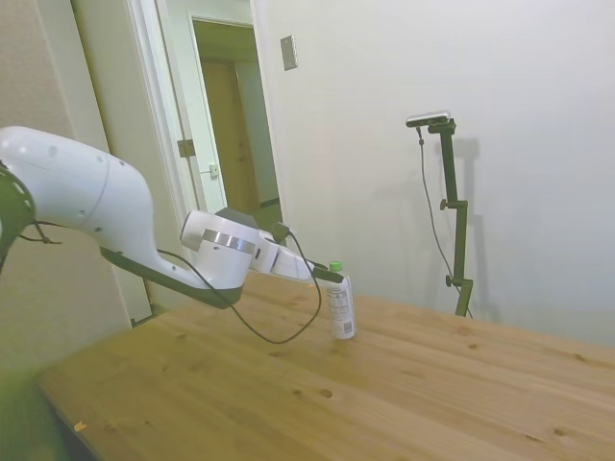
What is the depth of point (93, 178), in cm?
46.3
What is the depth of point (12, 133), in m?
0.42
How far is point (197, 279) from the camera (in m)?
0.62
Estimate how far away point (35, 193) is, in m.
0.42
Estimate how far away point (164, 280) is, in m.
0.58
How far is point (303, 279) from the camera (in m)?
0.75
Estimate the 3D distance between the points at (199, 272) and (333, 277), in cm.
30.2
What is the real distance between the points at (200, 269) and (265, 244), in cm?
14.5
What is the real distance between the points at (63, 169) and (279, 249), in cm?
39.0
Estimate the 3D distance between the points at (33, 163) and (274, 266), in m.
0.43
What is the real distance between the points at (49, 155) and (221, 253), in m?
0.29
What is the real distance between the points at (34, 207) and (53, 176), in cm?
4.7
